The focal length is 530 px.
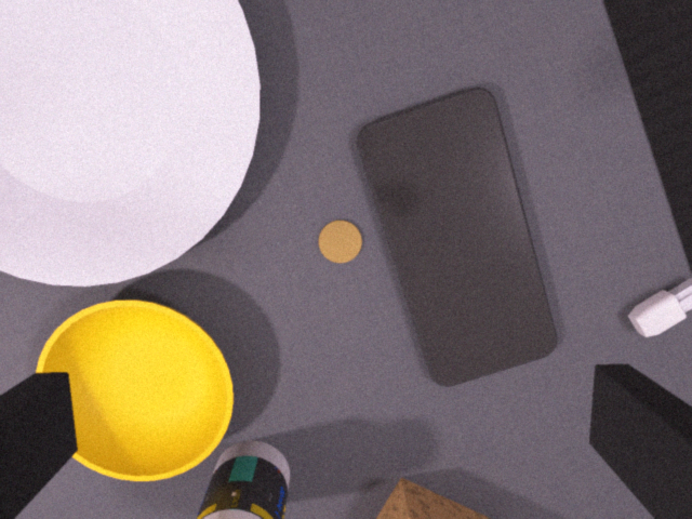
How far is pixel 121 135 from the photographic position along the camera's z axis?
264 millimetres

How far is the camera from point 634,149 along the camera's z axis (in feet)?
0.896

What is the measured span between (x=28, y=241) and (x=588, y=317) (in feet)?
0.974

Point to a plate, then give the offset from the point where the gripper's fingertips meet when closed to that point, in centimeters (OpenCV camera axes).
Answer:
(119,132), offset (-11.0, -9.4, 15.5)

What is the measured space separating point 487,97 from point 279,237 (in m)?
0.126

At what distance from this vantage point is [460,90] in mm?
266

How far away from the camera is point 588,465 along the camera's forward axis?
0.312m

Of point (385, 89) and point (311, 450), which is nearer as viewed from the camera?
point (385, 89)

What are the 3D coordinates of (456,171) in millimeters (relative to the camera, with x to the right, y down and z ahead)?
(56, -44, 266)

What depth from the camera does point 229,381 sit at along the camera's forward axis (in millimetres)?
268

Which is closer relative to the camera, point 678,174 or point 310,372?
point 310,372

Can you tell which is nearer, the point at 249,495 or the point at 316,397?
the point at 249,495

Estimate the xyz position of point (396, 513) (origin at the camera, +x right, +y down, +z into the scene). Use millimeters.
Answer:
(28, 141, 294)

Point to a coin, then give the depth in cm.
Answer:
(340, 241), 27.9 cm

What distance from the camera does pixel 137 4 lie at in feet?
0.823

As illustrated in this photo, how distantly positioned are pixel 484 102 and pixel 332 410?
185 millimetres

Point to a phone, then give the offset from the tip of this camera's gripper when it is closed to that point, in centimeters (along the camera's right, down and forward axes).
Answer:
(458, 236), offset (6.1, -4.3, 16.4)

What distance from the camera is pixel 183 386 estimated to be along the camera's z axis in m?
0.293

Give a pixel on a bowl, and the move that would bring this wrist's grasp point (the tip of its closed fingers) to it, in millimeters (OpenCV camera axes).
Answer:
(142, 388), offset (-110, 41, 184)

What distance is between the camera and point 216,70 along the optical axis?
250mm

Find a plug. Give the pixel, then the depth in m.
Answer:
(662,309), 0.279 m

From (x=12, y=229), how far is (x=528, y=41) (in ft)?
0.894
